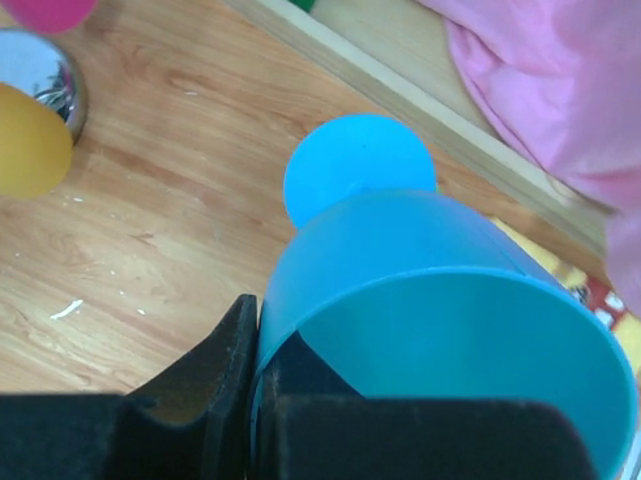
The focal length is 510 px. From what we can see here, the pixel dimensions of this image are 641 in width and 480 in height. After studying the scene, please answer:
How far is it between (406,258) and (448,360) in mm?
77

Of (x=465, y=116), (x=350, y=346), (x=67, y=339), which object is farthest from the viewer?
(x=465, y=116)

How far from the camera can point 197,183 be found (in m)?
0.488

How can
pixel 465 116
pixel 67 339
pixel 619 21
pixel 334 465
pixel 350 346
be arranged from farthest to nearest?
pixel 465 116 → pixel 67 339 → pixel 619 21 → pixel 350 346 → pixel 334 465

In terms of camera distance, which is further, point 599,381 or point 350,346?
point 350,346

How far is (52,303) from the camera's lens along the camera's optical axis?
46.8 cm

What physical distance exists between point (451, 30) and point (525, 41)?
0.070 meters

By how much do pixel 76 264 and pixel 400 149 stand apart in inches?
14.22

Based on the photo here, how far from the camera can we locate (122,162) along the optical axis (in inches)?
19.06

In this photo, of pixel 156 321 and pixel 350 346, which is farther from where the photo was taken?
pixel 156 321

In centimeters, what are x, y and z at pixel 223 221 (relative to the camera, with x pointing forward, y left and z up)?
(48.7, 9.4, 1.8)

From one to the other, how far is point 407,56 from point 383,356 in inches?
16.06

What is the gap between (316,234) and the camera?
131mm

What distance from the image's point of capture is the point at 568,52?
0.494 meters

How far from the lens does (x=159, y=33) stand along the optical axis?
0.497 m

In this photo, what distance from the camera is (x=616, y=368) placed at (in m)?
0.112

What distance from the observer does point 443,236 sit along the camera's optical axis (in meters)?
0.110

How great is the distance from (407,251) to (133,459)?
0.075 m

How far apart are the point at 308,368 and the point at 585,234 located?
1.514 ft

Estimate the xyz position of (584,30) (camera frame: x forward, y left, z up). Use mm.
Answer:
(469, -235, 187)

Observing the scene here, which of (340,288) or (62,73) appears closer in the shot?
(340,288)

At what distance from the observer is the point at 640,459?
498 mm

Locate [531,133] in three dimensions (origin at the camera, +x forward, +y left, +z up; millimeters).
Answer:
(472, -190, 96)
